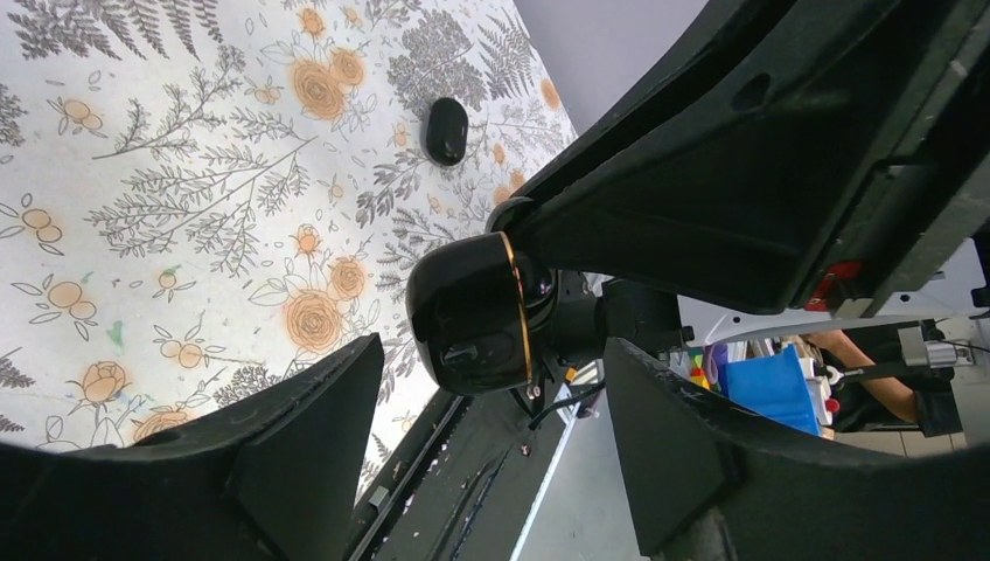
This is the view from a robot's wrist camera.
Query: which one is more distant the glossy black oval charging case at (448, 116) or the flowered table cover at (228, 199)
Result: glossy black oval charging case
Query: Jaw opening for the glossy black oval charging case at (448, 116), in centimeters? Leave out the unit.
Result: 3.7
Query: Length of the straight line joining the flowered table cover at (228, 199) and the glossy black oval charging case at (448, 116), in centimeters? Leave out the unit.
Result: 21.7
